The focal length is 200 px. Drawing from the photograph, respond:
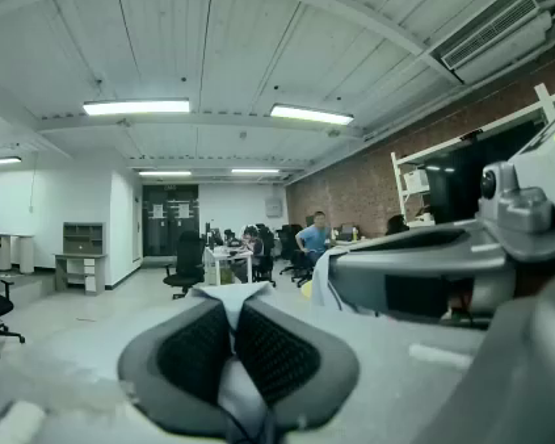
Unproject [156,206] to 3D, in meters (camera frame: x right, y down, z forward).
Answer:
(-2.971, -0.312, 4.316)

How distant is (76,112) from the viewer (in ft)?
4.98

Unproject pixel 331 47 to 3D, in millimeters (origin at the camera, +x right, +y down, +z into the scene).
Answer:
(639, -1673, 1565)

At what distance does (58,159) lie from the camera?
87.74 inches

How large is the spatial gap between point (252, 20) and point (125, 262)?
15.023 ft

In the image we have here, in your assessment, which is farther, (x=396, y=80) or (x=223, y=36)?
(x=396, y=80)

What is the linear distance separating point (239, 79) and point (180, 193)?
11.528 feet

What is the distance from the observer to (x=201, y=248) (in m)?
2.84

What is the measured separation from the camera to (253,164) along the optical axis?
4543 mm

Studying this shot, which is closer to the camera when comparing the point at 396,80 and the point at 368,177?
the point at 396,80

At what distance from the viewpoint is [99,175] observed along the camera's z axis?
2.65 metres

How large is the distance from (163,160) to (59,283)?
328.0 centimetres

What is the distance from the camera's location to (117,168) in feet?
9.71

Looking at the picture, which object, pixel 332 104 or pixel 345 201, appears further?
pixel 345 201

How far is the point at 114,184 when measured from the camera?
2.90 metres

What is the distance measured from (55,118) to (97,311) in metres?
2.85

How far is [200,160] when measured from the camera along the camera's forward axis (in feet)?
13.43
